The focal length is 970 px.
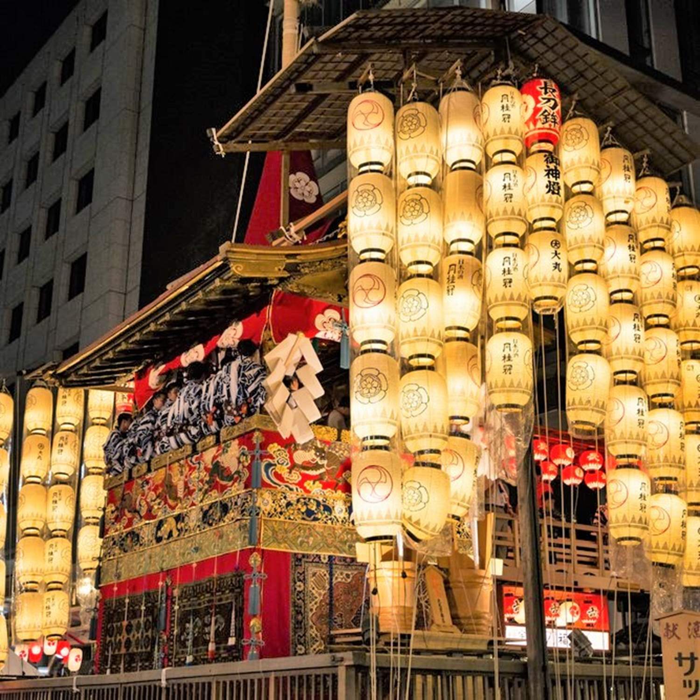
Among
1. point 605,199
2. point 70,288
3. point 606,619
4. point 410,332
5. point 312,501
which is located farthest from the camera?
point 70,288

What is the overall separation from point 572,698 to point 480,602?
6.81 feet

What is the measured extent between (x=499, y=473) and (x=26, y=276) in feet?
74.2

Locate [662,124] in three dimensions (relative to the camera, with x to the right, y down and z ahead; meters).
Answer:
(2.72, -1.96, 8.44)

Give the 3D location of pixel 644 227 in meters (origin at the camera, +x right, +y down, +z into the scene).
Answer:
(2.55, -1.06, 8.40)

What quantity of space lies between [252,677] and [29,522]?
523 centimetres

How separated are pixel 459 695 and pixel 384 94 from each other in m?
4.51

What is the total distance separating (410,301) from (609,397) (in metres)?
1.95

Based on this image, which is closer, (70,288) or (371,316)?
(371,316)

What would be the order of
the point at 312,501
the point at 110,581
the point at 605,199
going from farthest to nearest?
the point at 110,581 → the point at 312,501 → the point at 605,199

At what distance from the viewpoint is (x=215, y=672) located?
25.2 feet

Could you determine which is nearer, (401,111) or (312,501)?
(401,111)

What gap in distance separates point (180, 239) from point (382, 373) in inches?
605

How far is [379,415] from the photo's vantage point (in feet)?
21.6

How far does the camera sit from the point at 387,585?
8.12 m

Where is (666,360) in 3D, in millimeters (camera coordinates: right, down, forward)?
(2605, 90, 8000)

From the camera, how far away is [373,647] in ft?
20.8

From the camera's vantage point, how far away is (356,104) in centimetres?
731

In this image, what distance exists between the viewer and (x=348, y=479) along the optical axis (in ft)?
32.1

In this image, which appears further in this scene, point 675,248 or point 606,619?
point 606,619

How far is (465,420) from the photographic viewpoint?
6.91 m

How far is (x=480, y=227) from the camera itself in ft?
23.0

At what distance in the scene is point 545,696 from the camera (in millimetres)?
6734
